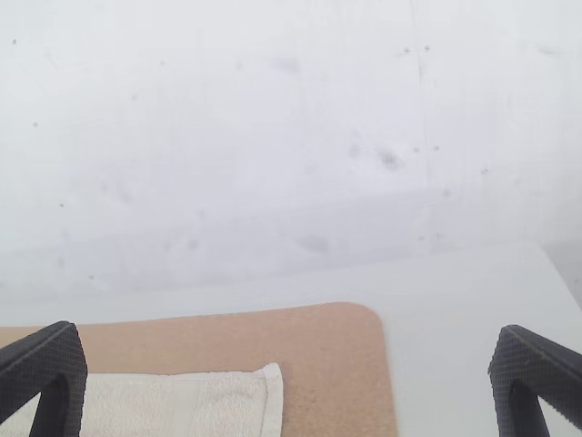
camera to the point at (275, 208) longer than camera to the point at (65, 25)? yes
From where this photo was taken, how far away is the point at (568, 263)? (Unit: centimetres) 69
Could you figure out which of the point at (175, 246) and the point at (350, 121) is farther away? point at (175, 246)
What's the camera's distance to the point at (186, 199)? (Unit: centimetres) 64
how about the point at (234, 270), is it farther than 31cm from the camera yes
